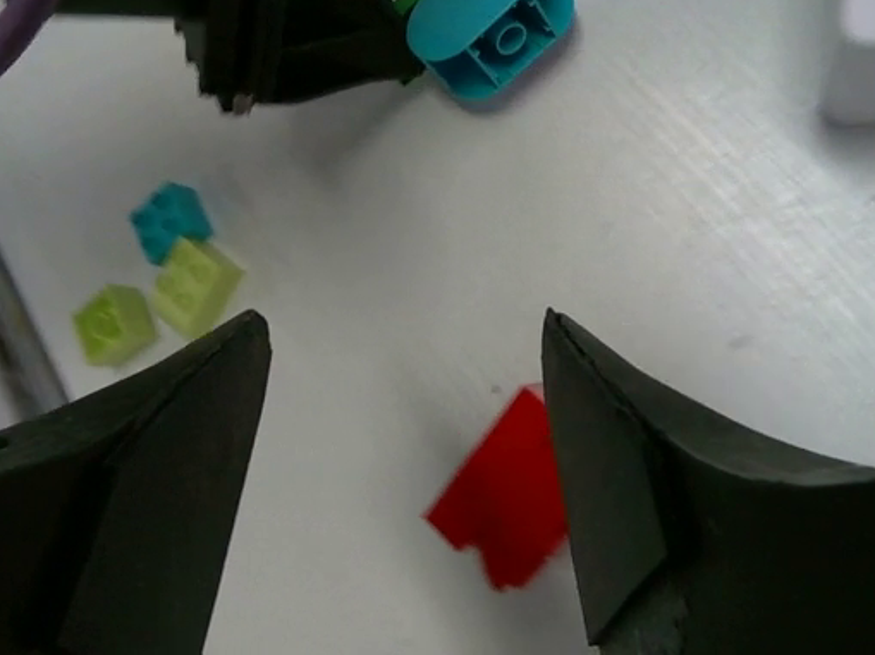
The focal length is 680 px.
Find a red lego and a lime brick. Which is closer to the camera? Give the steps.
Red lego: pixel (499, 508), depth ≈ 24.0 cm
Lime brick: pixel (198, 281), depth ≈ 32.7 cm
Comparison: 24.0 < 32.7
Answer: red lego
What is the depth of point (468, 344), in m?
0.286
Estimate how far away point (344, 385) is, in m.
0.308
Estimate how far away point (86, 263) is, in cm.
39.2
